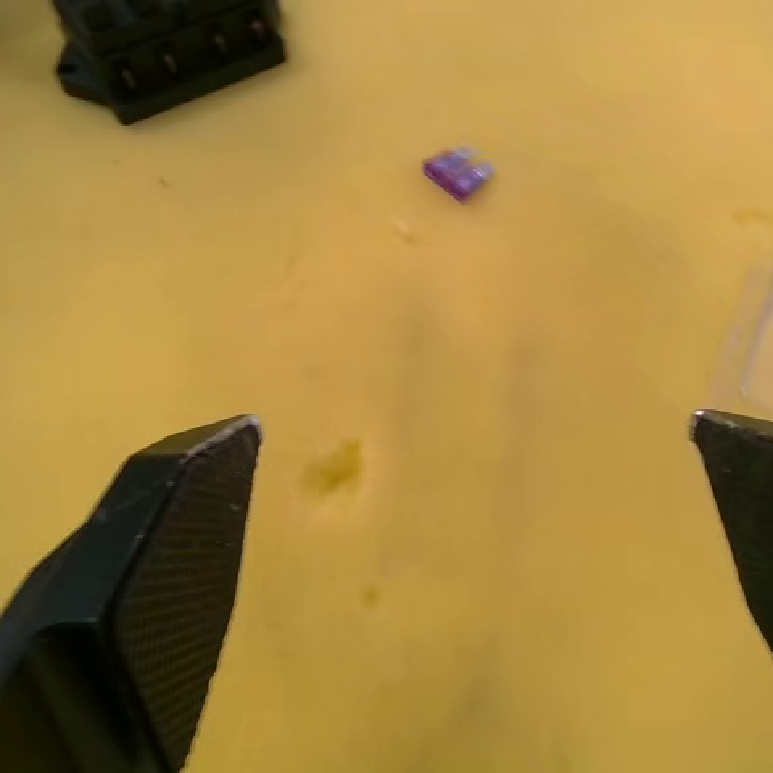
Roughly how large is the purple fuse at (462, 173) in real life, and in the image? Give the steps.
Real span ~ 1.9 cm
Edges: (438, 154), (481, 188)
Span in pixels = sqrt((481 - 438)**2 + (188 - 154)**2) = 55 px
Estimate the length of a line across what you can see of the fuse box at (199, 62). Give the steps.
Real span ~ 7.6 cm
Edges: (58, 62), (284, 62)
Span in pixels = 284 - 58 = 226 px
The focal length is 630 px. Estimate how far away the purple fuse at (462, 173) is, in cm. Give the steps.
Distance from the camera = focal length * real span / span in pixels = 630 * 1.9 / 55 = 21.8 cm
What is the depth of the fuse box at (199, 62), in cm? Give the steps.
Distance from the camera = focal length * real span / span in pixels = 630 * 7.6 / 226 = 21.2 cm
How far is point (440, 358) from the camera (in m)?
0.181
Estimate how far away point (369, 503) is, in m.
0.160
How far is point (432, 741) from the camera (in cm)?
12.7
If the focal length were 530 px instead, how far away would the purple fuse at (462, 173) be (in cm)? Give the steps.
Distance from the camera = focal length * real span / span in pixels = 530 * 1.9 / 55 = 18.3 cm
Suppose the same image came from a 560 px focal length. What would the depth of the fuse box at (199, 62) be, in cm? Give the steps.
Distance from the camera = focal length * real span / span in pixels = 560 * 7.6 / 226 = 18.8 cm
